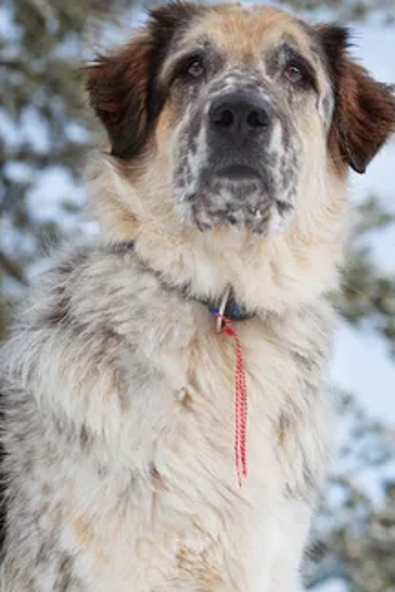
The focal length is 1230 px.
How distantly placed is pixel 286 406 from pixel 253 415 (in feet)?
0.45

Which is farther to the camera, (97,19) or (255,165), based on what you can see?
(97,19)

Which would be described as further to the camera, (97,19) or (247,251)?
(97,19)

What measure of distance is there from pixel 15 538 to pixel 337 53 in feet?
6.43

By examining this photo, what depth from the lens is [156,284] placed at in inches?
142

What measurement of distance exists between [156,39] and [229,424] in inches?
53.9

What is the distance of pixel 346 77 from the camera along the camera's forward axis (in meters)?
4.16

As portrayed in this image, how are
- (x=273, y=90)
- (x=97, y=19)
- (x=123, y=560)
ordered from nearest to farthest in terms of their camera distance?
1. (x=123, y=560)
2. (x=273, y=90)
3. (x=97, y=19)

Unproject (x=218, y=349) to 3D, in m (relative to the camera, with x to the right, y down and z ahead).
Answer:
(0.06, 0.16, 3.56)

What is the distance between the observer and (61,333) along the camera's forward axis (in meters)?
3.60

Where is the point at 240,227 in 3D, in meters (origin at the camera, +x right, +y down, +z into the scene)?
(0.13, -0.20, 3.65)

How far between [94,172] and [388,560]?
790 cm

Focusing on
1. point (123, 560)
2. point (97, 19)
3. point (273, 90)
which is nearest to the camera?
point (123, 560)

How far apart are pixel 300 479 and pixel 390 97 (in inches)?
54.9

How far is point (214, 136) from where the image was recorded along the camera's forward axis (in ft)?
11.8

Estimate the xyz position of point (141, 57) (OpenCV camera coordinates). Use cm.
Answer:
(-18, -78, 403)

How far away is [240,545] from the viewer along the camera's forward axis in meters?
3.30

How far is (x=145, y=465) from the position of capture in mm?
3301

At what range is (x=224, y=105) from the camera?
3605 millimetres

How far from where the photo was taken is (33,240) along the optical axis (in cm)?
1133

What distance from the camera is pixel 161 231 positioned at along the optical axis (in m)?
3.69

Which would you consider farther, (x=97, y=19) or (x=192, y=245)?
(x=97, y=19)

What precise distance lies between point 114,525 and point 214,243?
93 cm
